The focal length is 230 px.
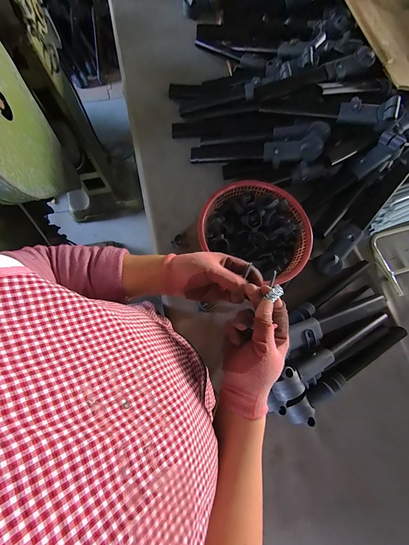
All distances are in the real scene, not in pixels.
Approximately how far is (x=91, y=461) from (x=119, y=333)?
9.8 cm

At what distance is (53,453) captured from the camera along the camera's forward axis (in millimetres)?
141

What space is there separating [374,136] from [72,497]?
0.957 m

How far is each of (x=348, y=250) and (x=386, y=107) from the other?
409 millimetres

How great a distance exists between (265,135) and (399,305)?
0.657 metres

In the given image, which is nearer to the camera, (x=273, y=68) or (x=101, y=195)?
(x=273, y=68)

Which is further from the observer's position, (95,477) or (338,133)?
(338,133)

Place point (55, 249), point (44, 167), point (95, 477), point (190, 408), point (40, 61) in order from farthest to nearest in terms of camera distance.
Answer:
point (40, 61), point (44, 167), point (55, 249), point (190, 408), point (95, 477)

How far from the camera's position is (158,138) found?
77.2 centimetres

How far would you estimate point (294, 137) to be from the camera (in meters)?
0.708

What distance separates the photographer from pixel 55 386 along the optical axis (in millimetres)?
168

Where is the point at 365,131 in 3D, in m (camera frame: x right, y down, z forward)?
(0.476, -0.417, 0.683)

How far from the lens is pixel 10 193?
518mm

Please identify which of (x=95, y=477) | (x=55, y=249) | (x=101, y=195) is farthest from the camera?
(x=101, y=195)

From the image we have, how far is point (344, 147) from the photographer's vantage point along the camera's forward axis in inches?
26.45

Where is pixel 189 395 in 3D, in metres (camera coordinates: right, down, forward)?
(-0.016, 0.132, 0.247)

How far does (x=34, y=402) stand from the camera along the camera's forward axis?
0.156 meters

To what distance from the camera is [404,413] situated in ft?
1.958

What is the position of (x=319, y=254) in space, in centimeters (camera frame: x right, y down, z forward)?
(34.3, -5.5, 69.0)

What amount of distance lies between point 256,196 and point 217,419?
23.04 inches

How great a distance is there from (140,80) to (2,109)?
603mm

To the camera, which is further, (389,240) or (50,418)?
(389,240)

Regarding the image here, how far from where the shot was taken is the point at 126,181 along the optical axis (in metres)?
1.464
